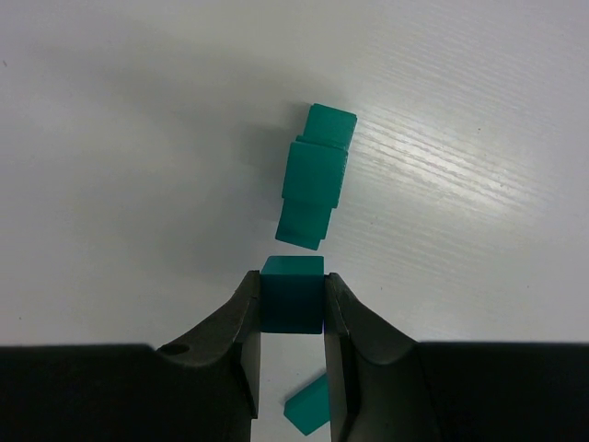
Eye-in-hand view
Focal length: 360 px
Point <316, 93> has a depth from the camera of 0.218 meters.
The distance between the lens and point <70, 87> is 0.227 meters.
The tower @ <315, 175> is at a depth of 0.155 meters.
